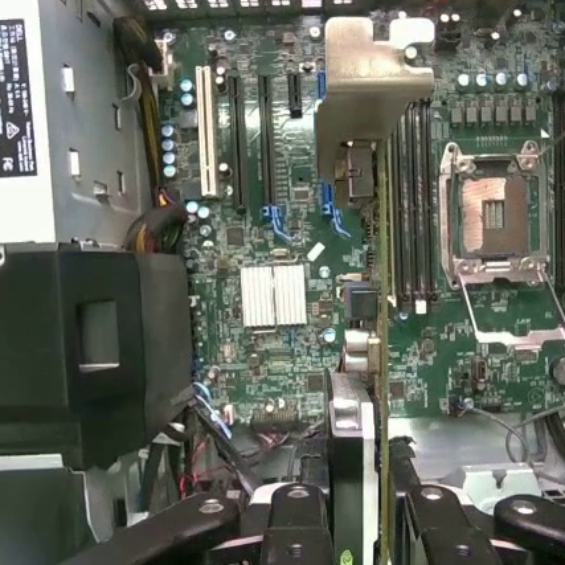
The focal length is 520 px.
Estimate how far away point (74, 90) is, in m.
0.247
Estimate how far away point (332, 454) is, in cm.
13.3
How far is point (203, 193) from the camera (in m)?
0.350
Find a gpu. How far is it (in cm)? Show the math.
Location: (352, 438)
Edges: (330, 483), (377, 481)
Size in pixels = sqrt((377 - 330)**2 + (483 - 481)**2) = 47 px
True size ~ 1.2 cm
Depth = focal length * true size / size in pixels = 520 * 1.2 / 47 = 13.3 cm
